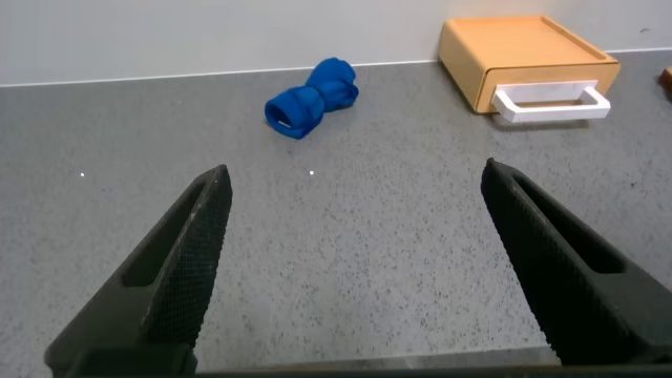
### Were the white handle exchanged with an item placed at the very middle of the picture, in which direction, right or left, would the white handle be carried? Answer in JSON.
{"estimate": "left"}

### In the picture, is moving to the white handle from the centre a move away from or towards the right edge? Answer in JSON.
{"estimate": "towards"}

